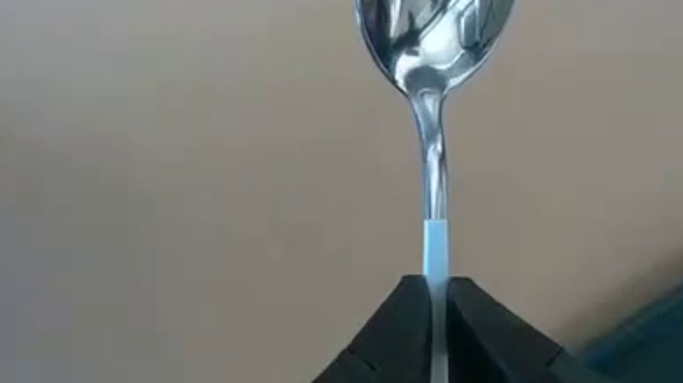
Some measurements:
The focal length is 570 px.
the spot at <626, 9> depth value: 10.0 in
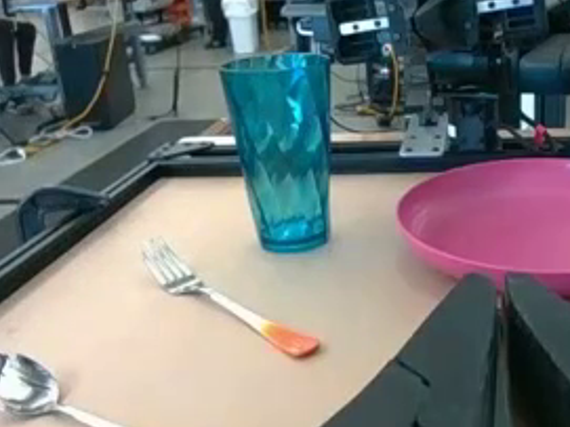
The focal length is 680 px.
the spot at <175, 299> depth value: 22.4 in
